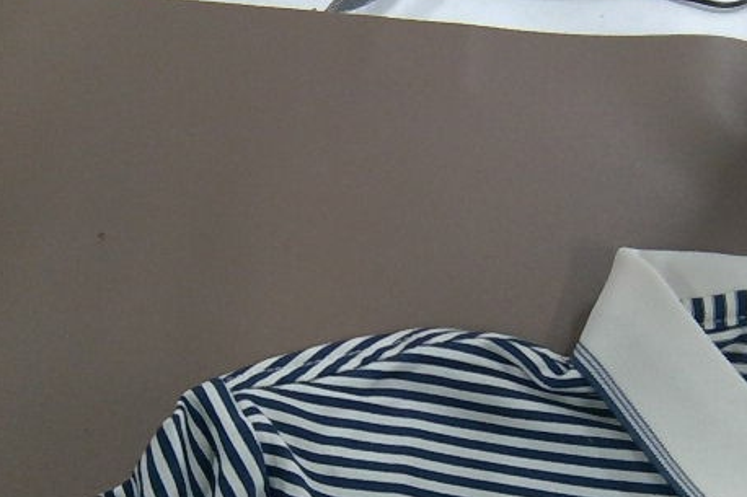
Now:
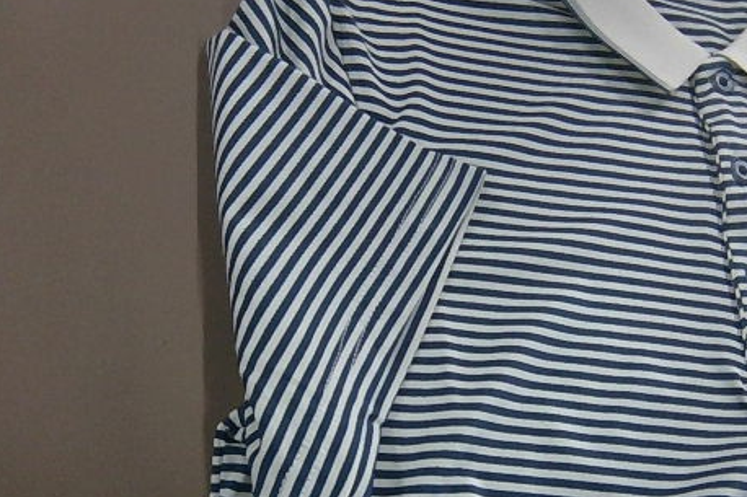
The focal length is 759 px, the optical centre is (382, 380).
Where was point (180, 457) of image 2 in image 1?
out of view
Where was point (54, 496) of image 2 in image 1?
out of view
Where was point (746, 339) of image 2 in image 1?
out of view
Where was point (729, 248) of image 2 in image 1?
out of view
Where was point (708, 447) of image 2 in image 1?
out of view
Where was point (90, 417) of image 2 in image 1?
out of view
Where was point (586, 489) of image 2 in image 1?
out of view
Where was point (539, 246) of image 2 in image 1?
out of view
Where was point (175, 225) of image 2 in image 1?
out of view
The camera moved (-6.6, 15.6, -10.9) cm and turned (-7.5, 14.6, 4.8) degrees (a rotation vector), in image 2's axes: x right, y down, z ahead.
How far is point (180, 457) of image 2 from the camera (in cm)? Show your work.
In image 1: out of view, so can't triangulate
Depth by eye: about 26.2 cm
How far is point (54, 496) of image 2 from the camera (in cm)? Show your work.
In image 1: out of view, so can't triangulate
Depth by eye: about 25.0 cm
